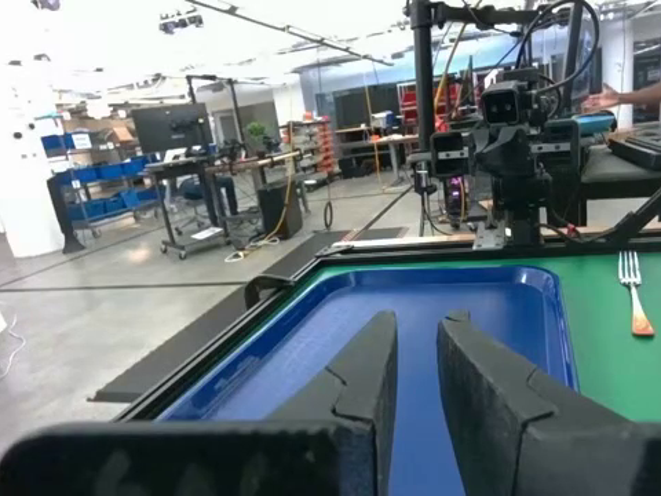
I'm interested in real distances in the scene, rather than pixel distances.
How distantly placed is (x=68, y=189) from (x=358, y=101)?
3.579 meters

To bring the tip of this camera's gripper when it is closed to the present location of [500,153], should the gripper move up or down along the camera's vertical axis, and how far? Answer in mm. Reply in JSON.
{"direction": "up", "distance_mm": 138}

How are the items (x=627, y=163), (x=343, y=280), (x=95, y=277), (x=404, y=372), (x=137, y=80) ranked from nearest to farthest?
(x=404, y=372) → (x=343, y=280) → (x=627, y=163) → (x=95, y=277) → (x=137, y=80)

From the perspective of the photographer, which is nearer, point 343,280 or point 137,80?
point 343,280

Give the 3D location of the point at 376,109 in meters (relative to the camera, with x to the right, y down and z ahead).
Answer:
(0.620, -1.820, 5.847)

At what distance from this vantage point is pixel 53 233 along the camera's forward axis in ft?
17.509

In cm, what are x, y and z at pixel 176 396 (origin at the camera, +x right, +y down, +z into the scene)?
(-16.0, 15.6, 48.6)

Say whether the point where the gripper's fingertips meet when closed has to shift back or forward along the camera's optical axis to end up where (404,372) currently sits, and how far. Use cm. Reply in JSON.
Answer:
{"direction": "forward", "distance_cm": 34.4}

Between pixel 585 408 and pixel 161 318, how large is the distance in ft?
10.987

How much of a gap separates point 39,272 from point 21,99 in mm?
1812

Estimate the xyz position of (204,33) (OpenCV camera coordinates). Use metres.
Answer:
(-1.427, -2.458, 5.282)

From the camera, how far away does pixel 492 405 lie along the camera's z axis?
65 mm

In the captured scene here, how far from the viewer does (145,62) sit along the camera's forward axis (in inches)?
205.94

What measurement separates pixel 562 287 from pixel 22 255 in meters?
5.981

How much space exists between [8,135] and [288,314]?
5619mm

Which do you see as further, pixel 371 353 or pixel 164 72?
pixel 164 72

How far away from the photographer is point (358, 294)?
0.682 meters

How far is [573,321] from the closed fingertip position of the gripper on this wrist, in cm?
45.4

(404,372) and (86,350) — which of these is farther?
(86,350)

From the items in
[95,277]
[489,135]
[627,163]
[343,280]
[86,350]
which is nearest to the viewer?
[489,135]

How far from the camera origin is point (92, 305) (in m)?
3.666

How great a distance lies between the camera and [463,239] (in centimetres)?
80.9

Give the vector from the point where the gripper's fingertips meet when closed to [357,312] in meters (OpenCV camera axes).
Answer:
(0.017, 0.068, 0.507)

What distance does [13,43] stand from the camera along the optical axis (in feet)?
15.743

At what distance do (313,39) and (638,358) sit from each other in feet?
18.496

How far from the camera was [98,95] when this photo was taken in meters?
5.288

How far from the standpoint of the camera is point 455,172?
60.8cm
